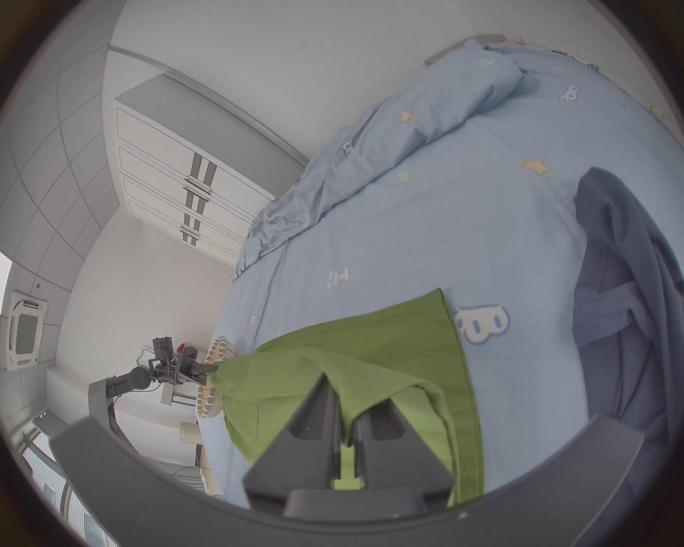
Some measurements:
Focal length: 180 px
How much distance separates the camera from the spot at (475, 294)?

About 15.4 cm from the camera.

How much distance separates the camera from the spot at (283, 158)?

About 131.2 cm from the camera.

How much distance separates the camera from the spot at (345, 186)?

About 42.9 cm from the camera.

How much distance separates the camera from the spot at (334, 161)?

About 46.0 cm from the camera.

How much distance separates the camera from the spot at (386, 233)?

About 28.4 cm from the camera.

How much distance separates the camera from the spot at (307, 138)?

About 123.7 cm from the camera.

